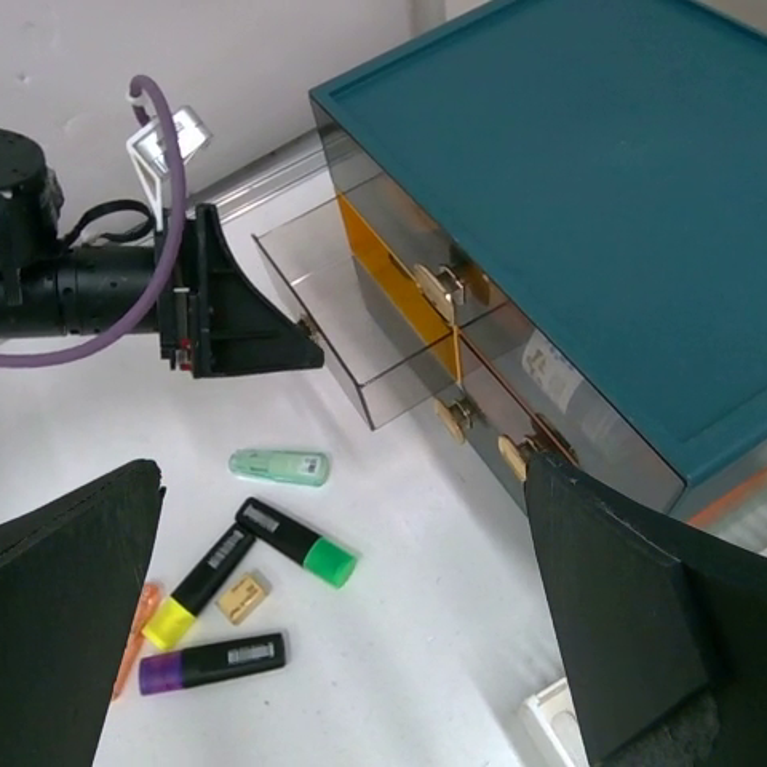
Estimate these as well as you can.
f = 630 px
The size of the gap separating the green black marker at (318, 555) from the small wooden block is 2.6 centimeters.
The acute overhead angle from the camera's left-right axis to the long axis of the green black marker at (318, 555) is 33°.
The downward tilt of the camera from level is 57°.
